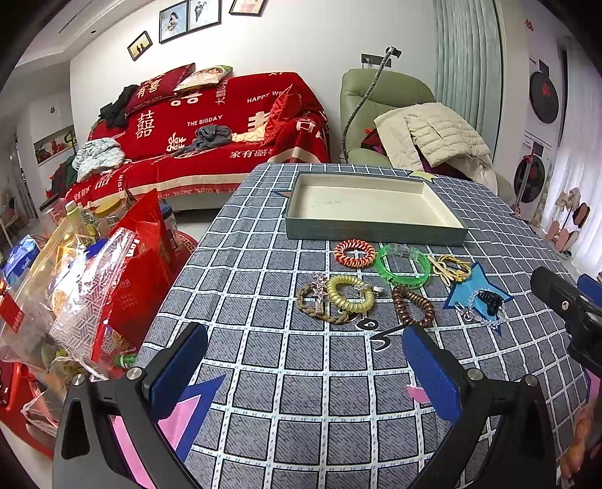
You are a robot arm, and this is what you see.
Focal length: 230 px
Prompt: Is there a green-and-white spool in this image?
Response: no

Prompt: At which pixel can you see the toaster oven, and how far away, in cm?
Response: no toaster oven visible

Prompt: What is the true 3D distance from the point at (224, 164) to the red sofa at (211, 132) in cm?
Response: 40.7 cm

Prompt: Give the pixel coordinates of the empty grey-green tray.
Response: (373, 230)

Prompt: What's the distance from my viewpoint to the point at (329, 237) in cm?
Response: 32.9 cm

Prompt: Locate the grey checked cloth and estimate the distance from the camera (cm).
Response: (320, 395), 16.6 cm

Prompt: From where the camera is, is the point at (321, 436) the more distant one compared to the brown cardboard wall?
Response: brown cardboard wall not found

